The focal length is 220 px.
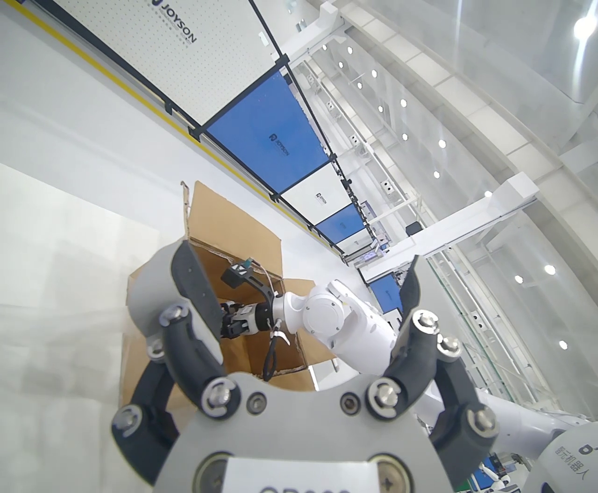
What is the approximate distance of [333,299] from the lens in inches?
15.53

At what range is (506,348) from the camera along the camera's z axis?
5.478 metres

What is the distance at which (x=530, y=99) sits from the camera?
3.602m

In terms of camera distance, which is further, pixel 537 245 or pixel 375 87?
pixel 375 87

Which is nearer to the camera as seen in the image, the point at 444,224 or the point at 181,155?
the point at 181,155

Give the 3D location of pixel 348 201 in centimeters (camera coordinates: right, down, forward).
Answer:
(83.2, -83.2, 411.7)

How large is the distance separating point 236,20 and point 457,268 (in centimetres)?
742.5

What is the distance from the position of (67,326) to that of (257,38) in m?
2.312

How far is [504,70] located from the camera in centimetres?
374.6

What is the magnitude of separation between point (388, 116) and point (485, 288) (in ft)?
18.791

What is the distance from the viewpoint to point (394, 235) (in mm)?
6489

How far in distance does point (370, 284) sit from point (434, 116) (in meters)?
4.545

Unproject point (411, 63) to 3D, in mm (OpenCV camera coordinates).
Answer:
(2562, -4355, 5022)

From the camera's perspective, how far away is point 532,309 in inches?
194.63

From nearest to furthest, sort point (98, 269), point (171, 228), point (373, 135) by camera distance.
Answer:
point (98, 269), point (171, 228), point (373, 135)

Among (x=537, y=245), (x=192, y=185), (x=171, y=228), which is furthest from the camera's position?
(x=537, y=245)

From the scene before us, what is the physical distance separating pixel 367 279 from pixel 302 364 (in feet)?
18.817

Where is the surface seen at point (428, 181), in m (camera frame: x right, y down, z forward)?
(3.589, -1.892, 6.338)

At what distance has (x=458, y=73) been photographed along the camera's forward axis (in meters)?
4.616

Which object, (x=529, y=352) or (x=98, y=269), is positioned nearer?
(x=98, y=269)

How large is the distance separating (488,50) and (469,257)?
496.3cm

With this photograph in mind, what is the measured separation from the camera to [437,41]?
4488 mm

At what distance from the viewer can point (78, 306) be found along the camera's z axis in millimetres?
325
